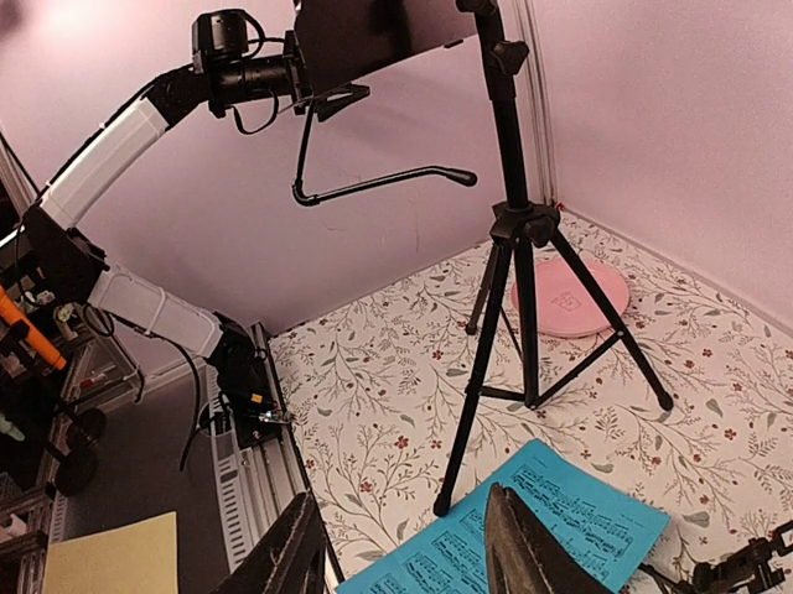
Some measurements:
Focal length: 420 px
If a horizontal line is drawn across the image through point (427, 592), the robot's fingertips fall above it.
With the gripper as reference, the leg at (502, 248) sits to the right.
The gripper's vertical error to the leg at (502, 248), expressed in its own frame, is 1 inch down.
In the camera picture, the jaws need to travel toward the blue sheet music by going down.
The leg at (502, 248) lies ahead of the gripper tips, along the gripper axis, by 11 inches.
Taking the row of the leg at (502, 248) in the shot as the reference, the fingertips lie below it.
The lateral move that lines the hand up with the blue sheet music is 8 inches right.
